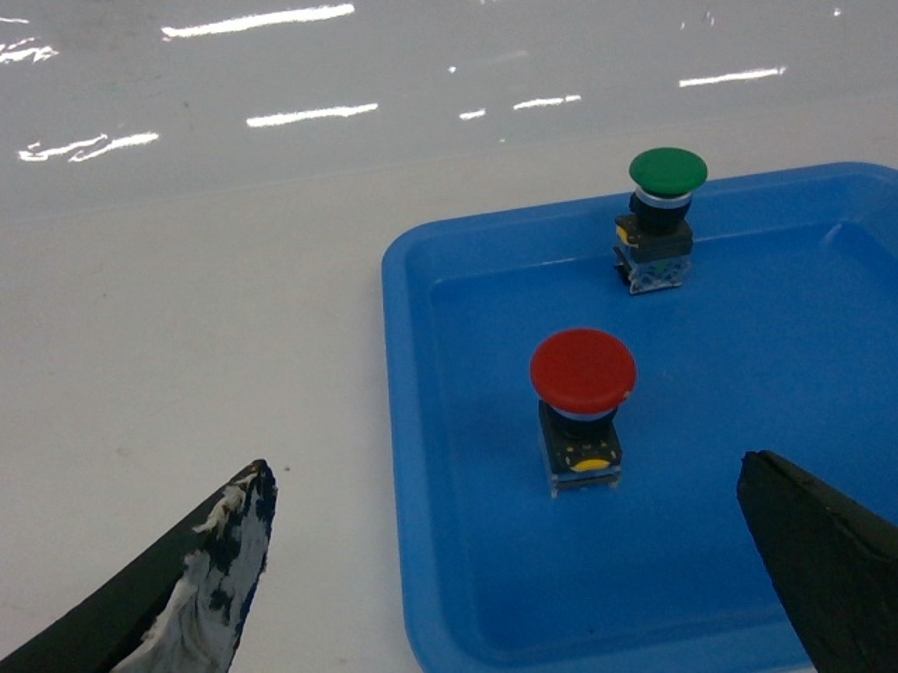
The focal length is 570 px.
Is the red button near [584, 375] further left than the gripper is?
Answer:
no
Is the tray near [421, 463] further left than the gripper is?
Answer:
yes
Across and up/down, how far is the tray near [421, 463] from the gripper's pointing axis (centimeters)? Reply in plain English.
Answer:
The in-plane displacement from the gripper axis to the tray near [421, 463] amounts to 2.3 cm left and 9.1 cm down.
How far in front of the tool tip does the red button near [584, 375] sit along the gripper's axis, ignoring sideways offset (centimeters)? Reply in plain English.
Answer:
The red button near [584, 375] lies ahead of the gripper tips, along the gripper axis, by 9.6 cm.
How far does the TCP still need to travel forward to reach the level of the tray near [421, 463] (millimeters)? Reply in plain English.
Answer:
Moving straight along its axis, the tool tip reaches the level of the tray near [421, 463] after 105 mm.
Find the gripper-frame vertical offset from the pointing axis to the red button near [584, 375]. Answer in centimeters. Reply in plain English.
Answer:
For the arm to point straight at the red button near [584, 375], its up/down shift in gripper coordinates is 4.1 cm down.
